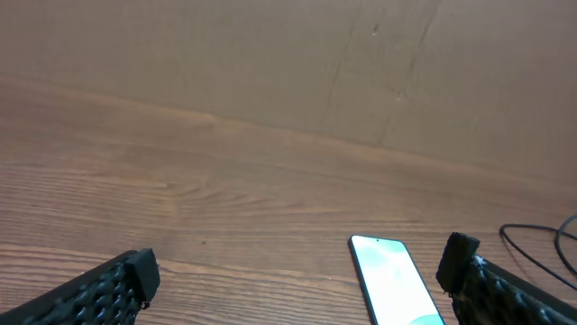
Euclidean distance, fingertips → the phone?
Answer: I'd put it at 25.9 cm.
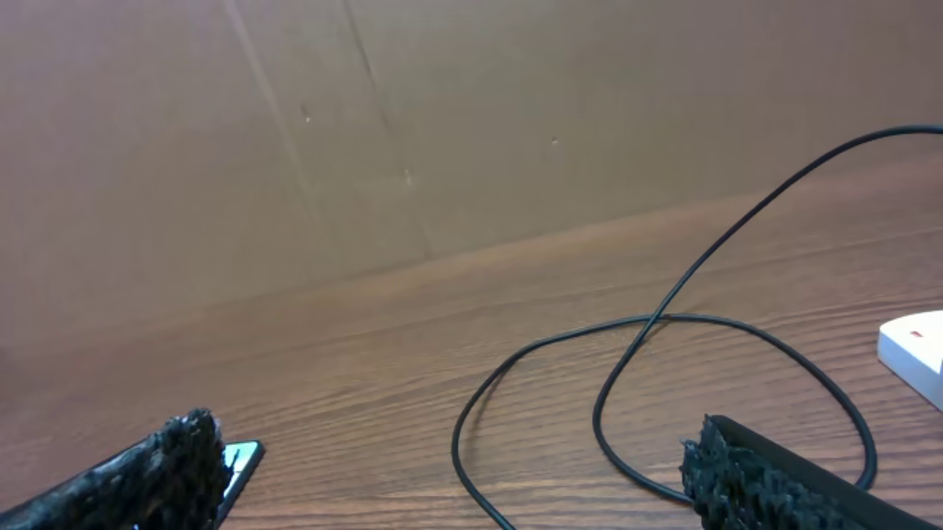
Euclidean distance, fingertips → the white adapter?
Answer: I'd put it at 32.5 cm.
